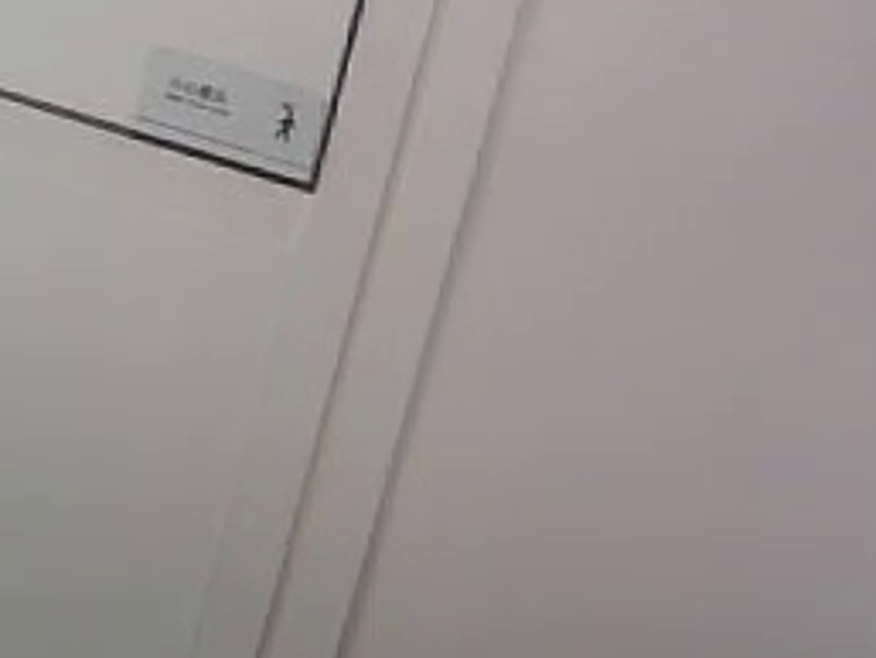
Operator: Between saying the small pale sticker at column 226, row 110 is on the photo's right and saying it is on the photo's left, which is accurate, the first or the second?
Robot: the second
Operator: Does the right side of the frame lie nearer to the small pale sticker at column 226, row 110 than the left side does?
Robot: no
